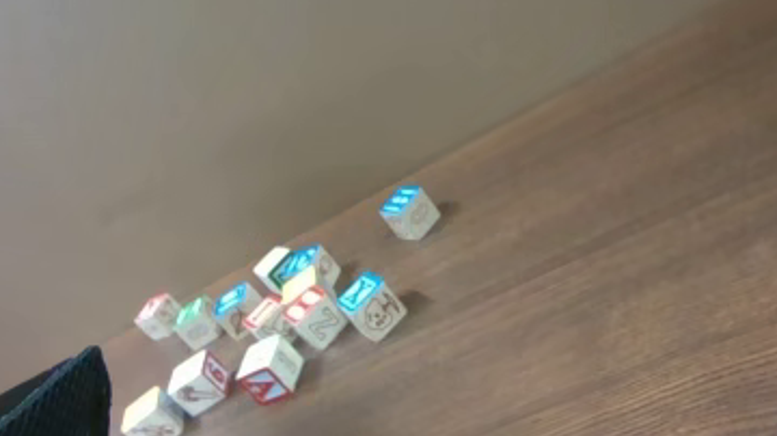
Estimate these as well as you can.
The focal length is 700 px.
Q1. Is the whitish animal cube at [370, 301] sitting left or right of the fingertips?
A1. Left

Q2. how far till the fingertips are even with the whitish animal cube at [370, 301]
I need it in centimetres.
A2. ~30.1 centimetres

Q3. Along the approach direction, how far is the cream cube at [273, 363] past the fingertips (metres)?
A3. ~0.290 metres

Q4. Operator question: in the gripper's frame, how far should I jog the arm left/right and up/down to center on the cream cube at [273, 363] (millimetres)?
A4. 118 millimetres to the left; 261 millimetres down

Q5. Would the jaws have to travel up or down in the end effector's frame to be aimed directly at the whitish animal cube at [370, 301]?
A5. Down

